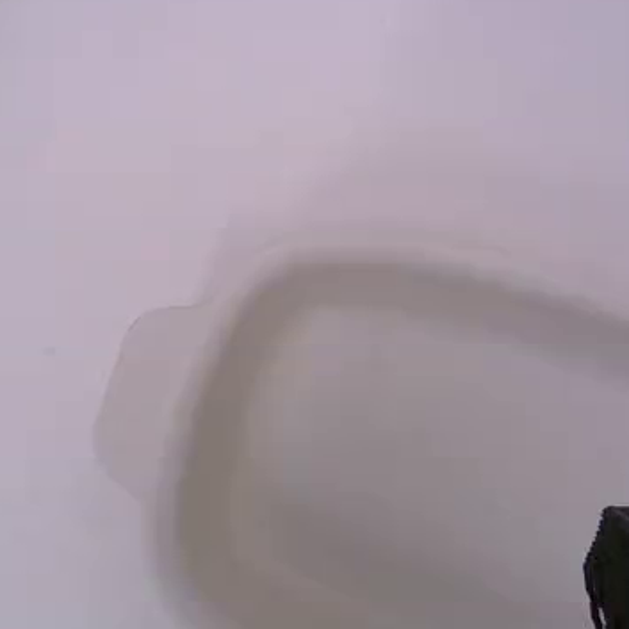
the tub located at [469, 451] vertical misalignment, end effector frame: Down: 86 millimeters.
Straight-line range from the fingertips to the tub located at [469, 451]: 173 millimeters.
